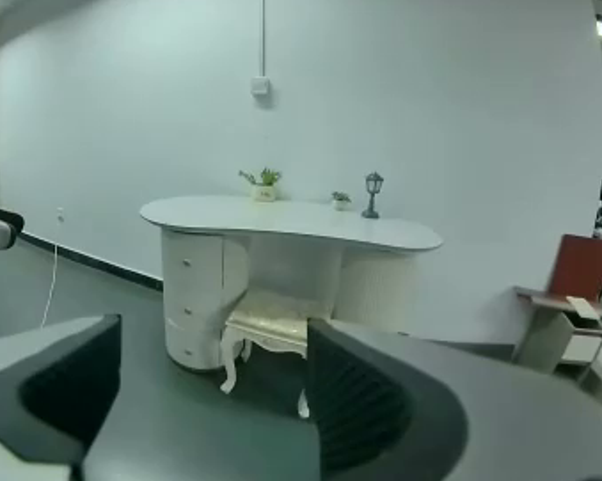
How far back from the lens is the point at (2, 86), in centimetres? Answer: About 135 centimeters.
i need the depth for the point at (68, 87)
Measure in centimetres. Answer: About 136 centimeters.
Which is more close to camera, the point at (70, 274) or the point at (411, 119)? Answer: The point at (411, 119).
At what distance from the camera does the point at (98, 171) appear, in centimetres? Answer: About 156 centimeters.
Distance of the point at (31, 18) from the lens, in centimetres? Answer: About 112 centimeters.
how far away is the point at (301, 245) from the camera in this shot
Measure in centimetres. Answer: About 153 centimeters.
